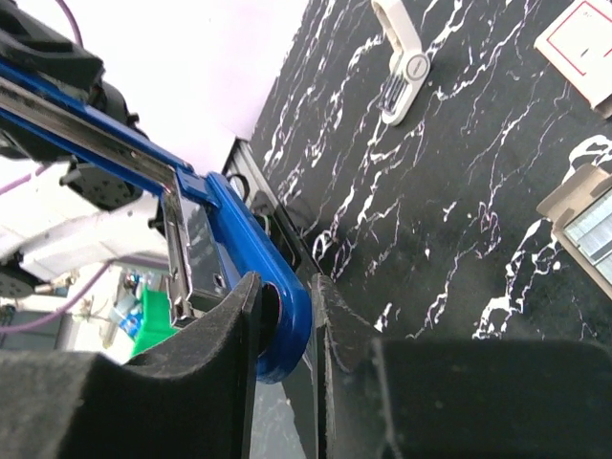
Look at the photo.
the box seen at x=602, y=50 lateral offset from the jaws (inches; positive means right) = 6.5
remaining stroke from fingertips to the box seen at x=602, y=50 (inches) = 5.1
